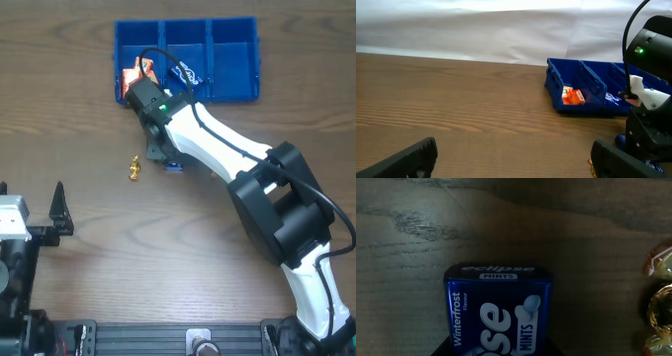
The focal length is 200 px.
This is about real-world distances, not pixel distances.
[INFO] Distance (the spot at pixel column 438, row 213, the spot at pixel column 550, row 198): 0.048 m
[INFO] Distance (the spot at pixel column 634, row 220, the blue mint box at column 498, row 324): 0.074 m
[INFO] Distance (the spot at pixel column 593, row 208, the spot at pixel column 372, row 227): 0.096 m
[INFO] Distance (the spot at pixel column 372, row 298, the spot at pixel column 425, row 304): 0.025 m
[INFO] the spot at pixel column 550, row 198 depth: 0.087 m
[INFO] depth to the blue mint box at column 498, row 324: 0.071 m
